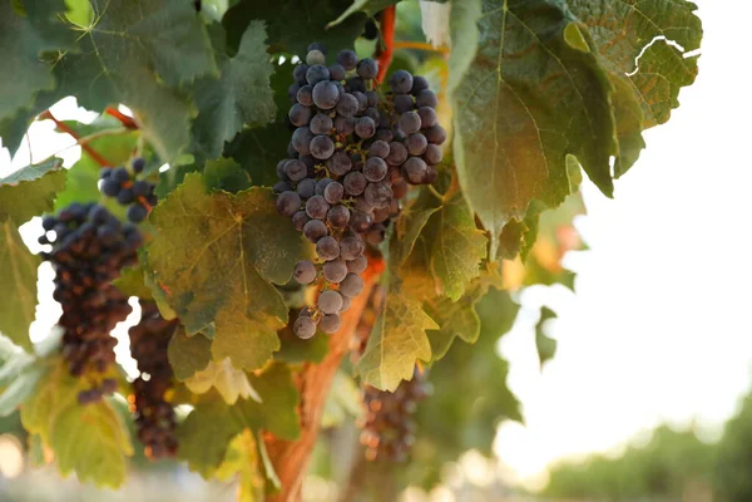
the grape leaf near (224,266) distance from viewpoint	0.70 m.
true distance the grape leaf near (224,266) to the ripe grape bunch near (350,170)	0.10 m.
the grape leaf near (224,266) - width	0.09 m.
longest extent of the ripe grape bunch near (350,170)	0.16 m.
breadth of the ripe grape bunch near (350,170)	0.09 m.
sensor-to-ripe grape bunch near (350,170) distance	0.68 m.
